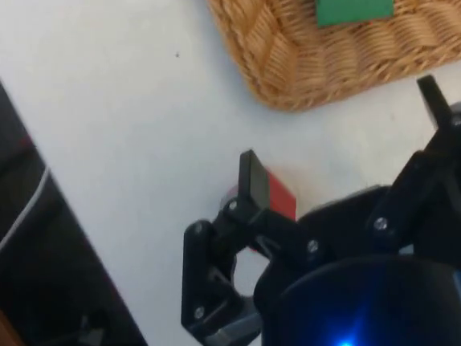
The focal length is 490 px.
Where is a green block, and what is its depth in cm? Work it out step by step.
Location: (336, 8)
Opposite edges: (316, 9), (393, 9)
Span in the image = 393 - 316 = 77 px
Physical span ≈ 4.9 cm
Distance from the camera = focal length × physical span / span in the image = 490 × 4.9 / 77 = 31.2 cm
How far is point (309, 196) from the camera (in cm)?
46.3
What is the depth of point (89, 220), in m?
0.505
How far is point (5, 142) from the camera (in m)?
1.355
